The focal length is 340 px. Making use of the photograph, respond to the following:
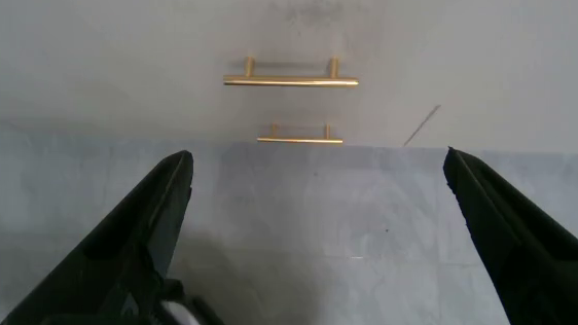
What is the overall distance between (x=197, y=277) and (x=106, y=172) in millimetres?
332

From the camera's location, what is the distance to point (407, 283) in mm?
689

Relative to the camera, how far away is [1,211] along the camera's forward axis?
2.668 ft

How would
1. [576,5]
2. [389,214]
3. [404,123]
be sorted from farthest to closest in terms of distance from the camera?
[389,214], [404,123], [576,5]

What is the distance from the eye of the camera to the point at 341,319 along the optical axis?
0.704 metres

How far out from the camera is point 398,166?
2.408 ft

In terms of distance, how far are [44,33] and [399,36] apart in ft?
1.126

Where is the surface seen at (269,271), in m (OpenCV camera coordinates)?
(-0.041, 0.236, 0.729)

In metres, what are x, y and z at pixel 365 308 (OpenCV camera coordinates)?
(0.160, 0.304, 0.693)

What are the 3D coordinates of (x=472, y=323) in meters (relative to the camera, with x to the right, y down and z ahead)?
(0.380, 0.334, 0.680)

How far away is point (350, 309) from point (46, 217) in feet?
2.390

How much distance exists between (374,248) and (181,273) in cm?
42.6

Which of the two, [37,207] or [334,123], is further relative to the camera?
[37,207]

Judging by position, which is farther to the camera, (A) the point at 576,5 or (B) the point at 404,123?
(B) the point at 404,123

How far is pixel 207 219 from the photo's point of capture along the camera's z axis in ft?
2.483

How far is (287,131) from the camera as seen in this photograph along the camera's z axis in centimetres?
57.7

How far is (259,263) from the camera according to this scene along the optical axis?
0.733 metres

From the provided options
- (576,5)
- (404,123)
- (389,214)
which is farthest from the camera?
(389,214)

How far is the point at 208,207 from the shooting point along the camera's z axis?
762 millimetres

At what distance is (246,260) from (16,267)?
0.538 m

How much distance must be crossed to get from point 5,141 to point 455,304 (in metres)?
1.108

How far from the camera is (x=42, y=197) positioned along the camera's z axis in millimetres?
809
